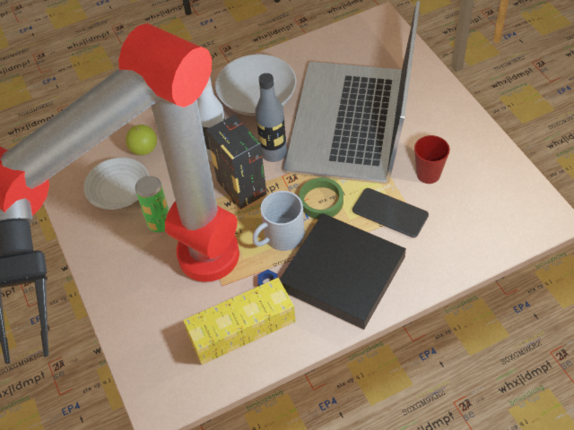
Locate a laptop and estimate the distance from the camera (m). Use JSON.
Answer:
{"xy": [351, 119], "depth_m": 1.848}

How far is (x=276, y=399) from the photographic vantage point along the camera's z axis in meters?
2.416

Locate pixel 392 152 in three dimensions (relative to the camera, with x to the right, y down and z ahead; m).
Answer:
(0.215, -0.127, 1.661)

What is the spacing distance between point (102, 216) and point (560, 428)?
1.442 m

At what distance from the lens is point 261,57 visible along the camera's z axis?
6.353 ft

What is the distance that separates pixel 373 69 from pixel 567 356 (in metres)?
1.122

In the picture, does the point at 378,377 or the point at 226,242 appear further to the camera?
the point at 378,377

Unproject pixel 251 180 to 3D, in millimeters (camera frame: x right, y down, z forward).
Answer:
(-73, -72, 1684)

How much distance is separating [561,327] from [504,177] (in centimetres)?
94.4

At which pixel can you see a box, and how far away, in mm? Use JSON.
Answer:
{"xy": [237, 161], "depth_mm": 1611}

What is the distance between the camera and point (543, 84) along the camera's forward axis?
3.090m

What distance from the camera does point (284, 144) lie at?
1785 mm

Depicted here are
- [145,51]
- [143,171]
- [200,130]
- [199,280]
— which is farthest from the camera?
[143,171]

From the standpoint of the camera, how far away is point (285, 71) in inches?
75.55

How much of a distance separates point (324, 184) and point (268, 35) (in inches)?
68.12

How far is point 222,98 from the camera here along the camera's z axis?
1.880m

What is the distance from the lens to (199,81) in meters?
1.243

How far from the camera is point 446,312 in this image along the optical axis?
255.2 cm

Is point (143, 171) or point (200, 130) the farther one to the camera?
point (143, 171)
